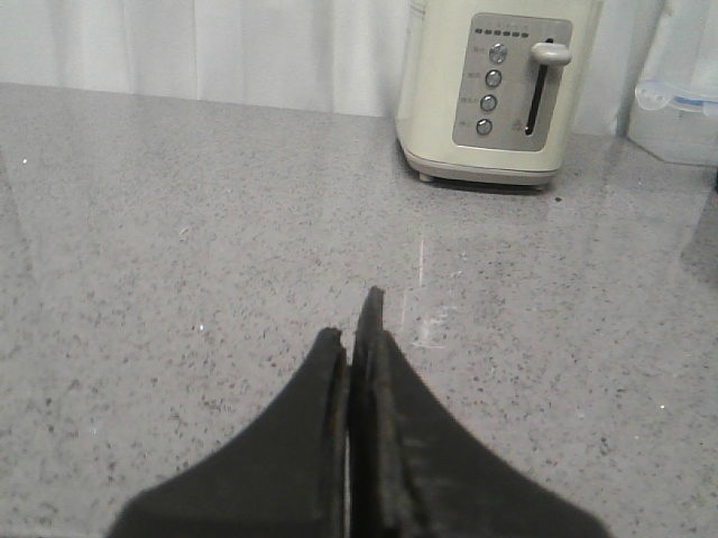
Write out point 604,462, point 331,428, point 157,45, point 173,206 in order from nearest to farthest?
point 331,428 < point 604,462 < point 173,206 < point 157,45

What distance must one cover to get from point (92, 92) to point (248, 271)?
515mm

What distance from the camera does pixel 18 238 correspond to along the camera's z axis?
1.200 feet

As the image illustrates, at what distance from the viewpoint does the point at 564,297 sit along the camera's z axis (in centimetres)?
35.3

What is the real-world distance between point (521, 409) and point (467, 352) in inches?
1.73

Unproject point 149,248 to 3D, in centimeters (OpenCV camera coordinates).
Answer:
(-13.9, 0.1, 36.8)

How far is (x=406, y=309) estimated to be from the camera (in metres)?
0.325

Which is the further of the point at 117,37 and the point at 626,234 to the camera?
the point at 117,37

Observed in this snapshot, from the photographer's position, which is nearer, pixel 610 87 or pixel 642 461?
pixel 642 461

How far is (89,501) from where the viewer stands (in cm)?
19.8

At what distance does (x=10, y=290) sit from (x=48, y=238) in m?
0.066

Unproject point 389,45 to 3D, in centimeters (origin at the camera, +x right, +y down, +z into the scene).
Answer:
(3.9, -25.8, 71.1)

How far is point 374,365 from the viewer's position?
0.099m

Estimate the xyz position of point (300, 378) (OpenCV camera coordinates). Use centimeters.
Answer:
(-1.0, 2.3, 9.5)

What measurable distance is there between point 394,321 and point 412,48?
32.4 centimetres

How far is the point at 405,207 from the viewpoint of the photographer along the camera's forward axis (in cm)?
46.7

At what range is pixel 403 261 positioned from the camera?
14.91 inches

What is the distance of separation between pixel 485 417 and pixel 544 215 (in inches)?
10.56

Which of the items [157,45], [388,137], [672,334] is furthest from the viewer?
[157,45]

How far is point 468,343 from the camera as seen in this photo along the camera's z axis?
301 millimetres

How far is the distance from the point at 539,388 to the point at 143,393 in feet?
0.611

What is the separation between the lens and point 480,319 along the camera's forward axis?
32.3 centimetres

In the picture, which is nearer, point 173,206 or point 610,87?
point 173,206
